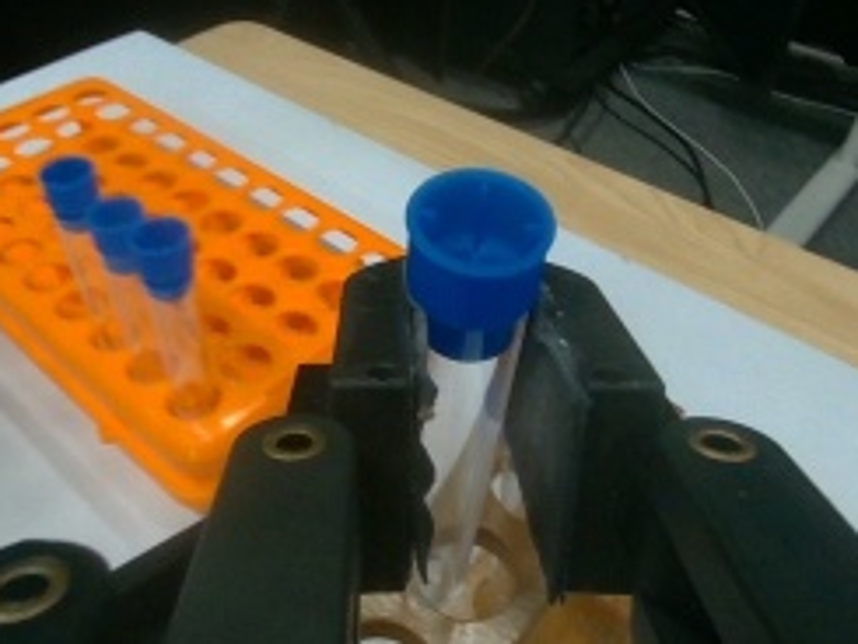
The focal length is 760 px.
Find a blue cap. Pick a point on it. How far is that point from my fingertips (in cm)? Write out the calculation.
Where the fingertips would meet: at (447, 330), depth ≈ 11.2 cm
Blue cap: at (478, 215), depth ≈ 7.2 cm
Forward = object depth − fingertip depth = 7.2 − 11.2 = -4.0 cm
Right of the fingertips ≈ 0.0 cm
Down from the fingertips ≈ -1.3 cm
Distance = √(forward² + right² + down²) = √((-4.0)² + 0.0² + (-1.3)²) = 4.2 cm
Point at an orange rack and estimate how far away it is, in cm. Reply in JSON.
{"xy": [281, 246], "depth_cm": 30.8}
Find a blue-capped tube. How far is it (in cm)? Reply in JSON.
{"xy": [162, 236], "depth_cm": 20.2}
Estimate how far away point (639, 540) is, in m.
0.076
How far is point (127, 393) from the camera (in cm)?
25.2
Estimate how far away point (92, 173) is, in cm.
22.5
